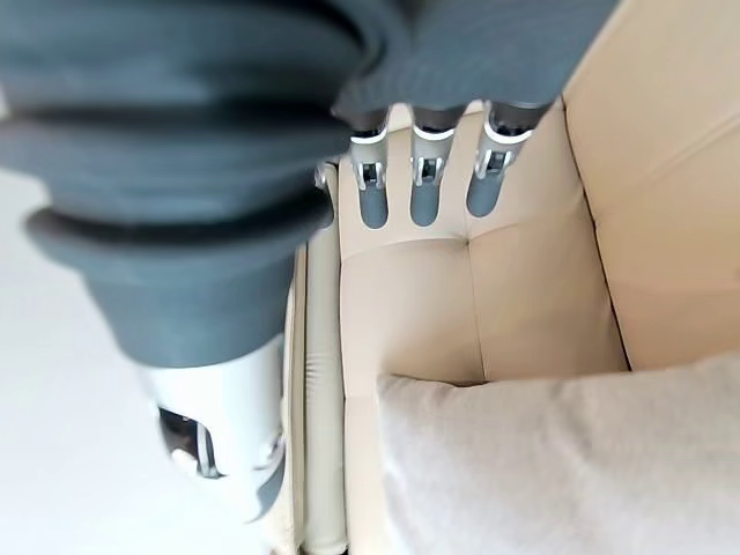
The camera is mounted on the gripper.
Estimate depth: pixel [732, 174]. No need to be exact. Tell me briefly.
The range from the camera to pixel [732, 174] is 31 centimeters.
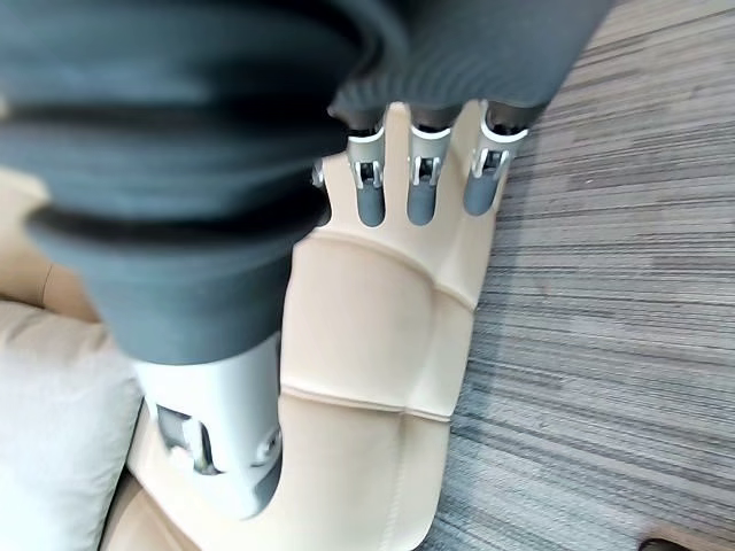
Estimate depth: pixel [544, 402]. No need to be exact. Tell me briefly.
The range from the camera to pixel [544, 402] is 58 centimeters.
